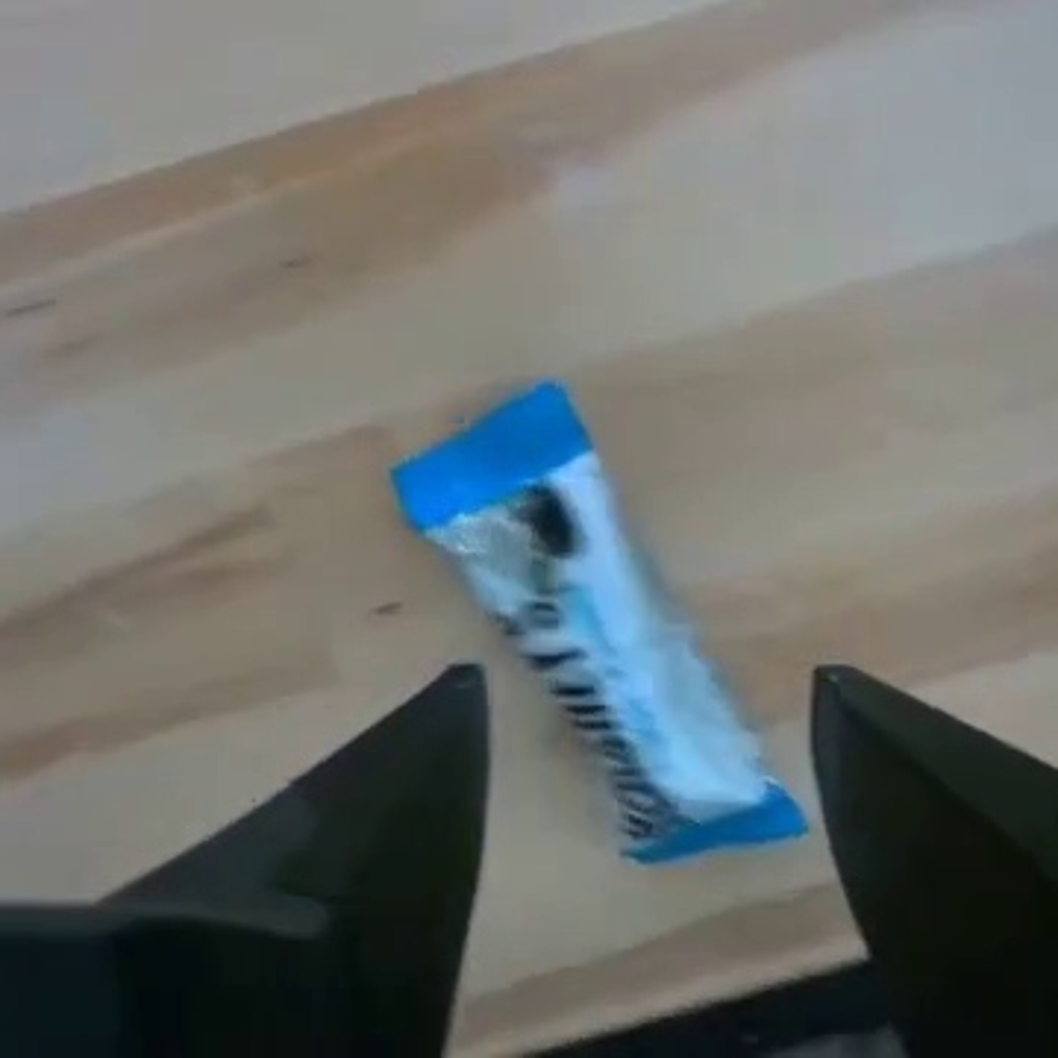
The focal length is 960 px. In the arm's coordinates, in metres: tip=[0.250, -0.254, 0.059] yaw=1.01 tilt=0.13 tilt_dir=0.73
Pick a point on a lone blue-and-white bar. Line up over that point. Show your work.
Lone blue-and-white bar: pixel (603, 662)
Where the gripper would land: (593, 545)
Gap right in the image ≈ 0.002 m
Gap up in the image ≈ -0.020 m
Image right, in the arm's axes = (cos(yaw), sin(yaw)) = (cos(1.01), sin(1.01)) = (0.532, 0.847)
Image up, in the arm's axes = (-sin(yaw), cos(yaw)) = (-0.847, 0.532)
Move = gap right · image right + gap up · image up = 0.002 · (0.532, 0.847) + (-0.020) · (-0.847, 0.532) = (0.018, -0.009) m
Goal = tip + move = (0.250, -0.254) + (0.018, -0.009) = (0.268, -0.263) m
Distance to move = √(0.018² + (-0.009)²) = 0.02012 m
Lined up before moving (within 0.02 m)? 0.02012 ≥ 0.02, so no
